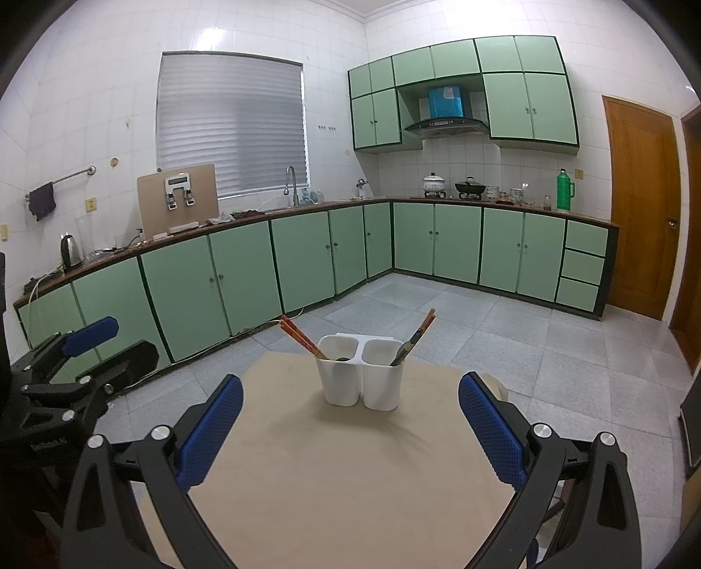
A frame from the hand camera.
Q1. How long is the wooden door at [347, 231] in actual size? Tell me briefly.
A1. 0.675 m or so.

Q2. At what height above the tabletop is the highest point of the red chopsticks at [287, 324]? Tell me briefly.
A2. Its top is 0.201 m up.

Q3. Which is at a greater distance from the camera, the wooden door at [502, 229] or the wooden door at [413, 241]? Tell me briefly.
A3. The wooden door at [413, 241] is farther.

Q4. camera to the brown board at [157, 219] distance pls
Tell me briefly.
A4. 1.277 m.

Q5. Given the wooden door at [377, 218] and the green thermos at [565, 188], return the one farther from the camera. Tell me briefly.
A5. The wooden door is the farther one.

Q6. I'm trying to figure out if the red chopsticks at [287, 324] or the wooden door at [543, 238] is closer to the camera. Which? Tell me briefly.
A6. The red chopsticks sits closer.

